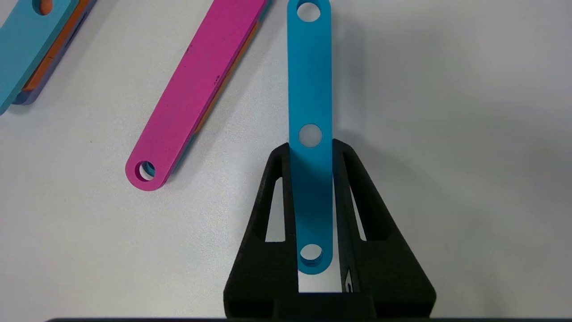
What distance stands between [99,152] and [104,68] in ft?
0.14

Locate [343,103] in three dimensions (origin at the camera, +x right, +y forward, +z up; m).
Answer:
(0.026, 0.138, 0.029)

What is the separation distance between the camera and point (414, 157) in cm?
13.9

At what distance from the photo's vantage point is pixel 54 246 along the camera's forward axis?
0.481ft

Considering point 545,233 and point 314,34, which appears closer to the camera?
point 314,34

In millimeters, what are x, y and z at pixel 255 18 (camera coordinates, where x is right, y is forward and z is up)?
(-14, 124, 63)

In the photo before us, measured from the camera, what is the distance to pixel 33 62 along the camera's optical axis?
0.432 ft

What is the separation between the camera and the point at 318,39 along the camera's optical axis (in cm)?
11.7

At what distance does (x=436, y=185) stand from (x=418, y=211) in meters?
0.01

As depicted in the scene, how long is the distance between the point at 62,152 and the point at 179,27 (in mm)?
84

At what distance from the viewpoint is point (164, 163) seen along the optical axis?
132 mm

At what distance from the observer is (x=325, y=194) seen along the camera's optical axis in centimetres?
12.3

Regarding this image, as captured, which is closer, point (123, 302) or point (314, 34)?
point (314, 34)

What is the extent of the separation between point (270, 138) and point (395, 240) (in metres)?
0.08

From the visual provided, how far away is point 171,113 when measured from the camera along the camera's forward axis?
128 millimetres

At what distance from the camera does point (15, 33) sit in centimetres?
13.0

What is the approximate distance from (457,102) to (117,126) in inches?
6.47

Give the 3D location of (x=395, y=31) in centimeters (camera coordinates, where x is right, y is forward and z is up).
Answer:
(5.0, 13.5, 6.2)

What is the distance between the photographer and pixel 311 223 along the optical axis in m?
0.12

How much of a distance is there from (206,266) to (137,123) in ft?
0.26

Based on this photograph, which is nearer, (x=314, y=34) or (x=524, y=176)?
(x=314, y=34)
